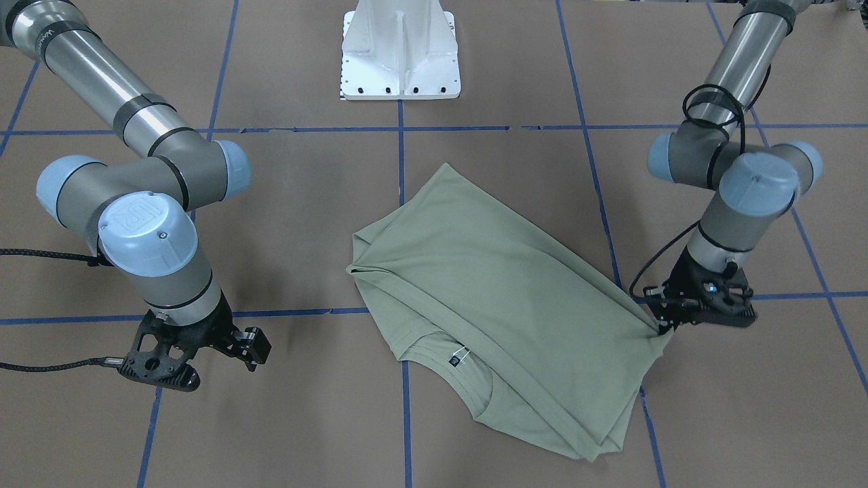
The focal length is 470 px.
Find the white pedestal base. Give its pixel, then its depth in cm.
(392, 49), 97.6 cm
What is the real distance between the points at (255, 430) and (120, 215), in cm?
44.4
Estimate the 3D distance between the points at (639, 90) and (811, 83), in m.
0.437
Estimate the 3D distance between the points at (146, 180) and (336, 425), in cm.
45.7
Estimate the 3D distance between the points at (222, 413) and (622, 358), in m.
0.664
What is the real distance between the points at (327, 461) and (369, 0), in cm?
84.2
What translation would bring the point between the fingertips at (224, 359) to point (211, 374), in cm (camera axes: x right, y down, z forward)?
-5.8, 4.5, 8.4
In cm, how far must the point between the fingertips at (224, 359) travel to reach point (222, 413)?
11.9
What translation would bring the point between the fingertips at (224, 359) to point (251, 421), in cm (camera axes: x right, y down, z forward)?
1.9, 11.3, 5.6
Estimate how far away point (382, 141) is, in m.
0.980
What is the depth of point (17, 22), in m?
0.609
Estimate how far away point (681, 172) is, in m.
0.721
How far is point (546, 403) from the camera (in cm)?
77.5
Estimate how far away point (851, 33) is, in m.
1.194
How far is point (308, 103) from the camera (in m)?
1.016
